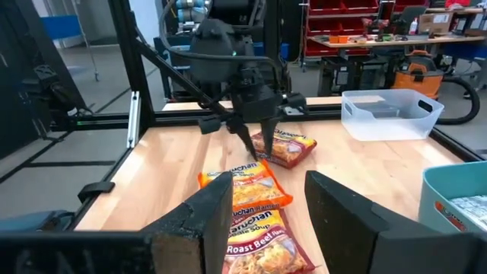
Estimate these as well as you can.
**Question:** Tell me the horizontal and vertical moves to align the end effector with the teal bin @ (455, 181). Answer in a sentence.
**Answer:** In the plane normal to the approach direction, the tool must move to align with the teal bin @ (455, 181) by 0.295 m to the right and 0.128 m down.

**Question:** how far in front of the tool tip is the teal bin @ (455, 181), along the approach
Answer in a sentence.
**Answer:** The approach depth from the fingertips to the teal bin @ (455, 181) is about 0.215 m.

